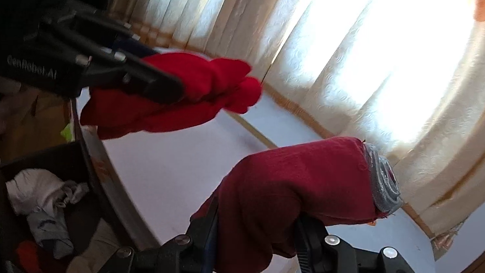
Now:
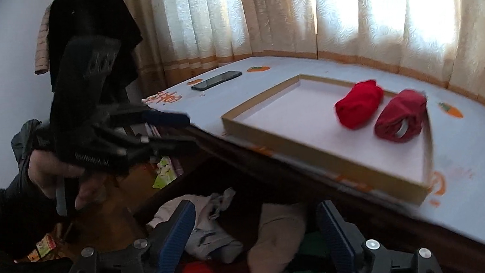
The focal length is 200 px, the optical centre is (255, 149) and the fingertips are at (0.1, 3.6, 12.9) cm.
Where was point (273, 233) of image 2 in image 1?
[94, 255]
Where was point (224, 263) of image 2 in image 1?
[53, 256]
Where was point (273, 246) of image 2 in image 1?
[88, 269]
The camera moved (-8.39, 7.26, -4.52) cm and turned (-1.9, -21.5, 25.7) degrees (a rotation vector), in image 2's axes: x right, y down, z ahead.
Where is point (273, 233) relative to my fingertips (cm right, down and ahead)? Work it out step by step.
Match in image 1: (94, 255)
Lens distortion: too large to triangulate
Depth by eye ≈ 27.4 cm
Right of the camera ≈ 2.6 cm
Down from the camera ≈ 12.4 cm
Offset = (right, down, depth) − fingertips = (2.6, 12.4, 27.4) − (0.1, 3.6, 12.9) = (2.5, 8.8, 14.5) cm
Would the fingertips close on that exact spot? no
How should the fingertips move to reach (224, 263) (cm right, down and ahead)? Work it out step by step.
Match in image 1: (53, 256)
Lens distortion: too large to triangulate
Depth by eye ≈ 27.0 cm
Right of the camera ≈ -4.8 cm
Down from the camera ≈ 17.6 cm
Offset = (right, down, depth) − fingertips = (-4.8, 17.6, 27.0) − (0.1, 3.6, 12.9) = (-4.9, 14.0, 14.1) cm
Would the fingertips close on that exact spot? no
